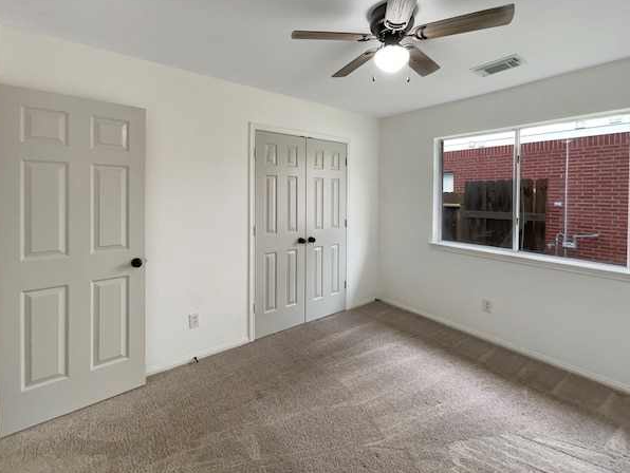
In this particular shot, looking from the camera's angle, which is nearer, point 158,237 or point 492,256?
point 158,237

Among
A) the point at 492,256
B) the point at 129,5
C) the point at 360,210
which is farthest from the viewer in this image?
the point at 360,210

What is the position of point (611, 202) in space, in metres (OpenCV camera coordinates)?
(2.33, -0.27, 2.46)

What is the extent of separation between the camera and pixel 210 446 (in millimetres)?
1788

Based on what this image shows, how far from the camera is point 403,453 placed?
5.78 feet

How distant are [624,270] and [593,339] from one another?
0.59 m

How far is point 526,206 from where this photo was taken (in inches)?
117

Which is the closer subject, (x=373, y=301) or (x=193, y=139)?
(x=193, y=139)

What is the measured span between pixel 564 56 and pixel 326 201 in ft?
7.65

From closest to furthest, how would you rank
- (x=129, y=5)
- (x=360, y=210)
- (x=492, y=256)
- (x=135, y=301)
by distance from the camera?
(x=129, y=5) < (x=135, y=301) < (x=492, y=256) < (x=360, y=210)

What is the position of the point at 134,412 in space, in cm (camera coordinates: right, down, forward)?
(-119, 116, 204)

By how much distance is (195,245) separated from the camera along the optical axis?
2.64m

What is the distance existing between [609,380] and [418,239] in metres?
1.98

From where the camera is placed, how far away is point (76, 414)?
200cm

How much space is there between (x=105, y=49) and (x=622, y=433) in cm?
419

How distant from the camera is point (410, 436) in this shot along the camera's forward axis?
6.19 feet

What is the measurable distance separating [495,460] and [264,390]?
1477 mm

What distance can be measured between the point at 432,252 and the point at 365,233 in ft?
2.85

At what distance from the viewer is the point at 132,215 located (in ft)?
7.13

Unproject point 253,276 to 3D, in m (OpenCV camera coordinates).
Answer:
(-0.61, 0.39, 3.01)

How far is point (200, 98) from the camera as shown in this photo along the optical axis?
2.57 meters

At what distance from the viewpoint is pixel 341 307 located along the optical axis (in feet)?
12.7

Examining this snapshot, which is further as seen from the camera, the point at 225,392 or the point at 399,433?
the point at 225,392
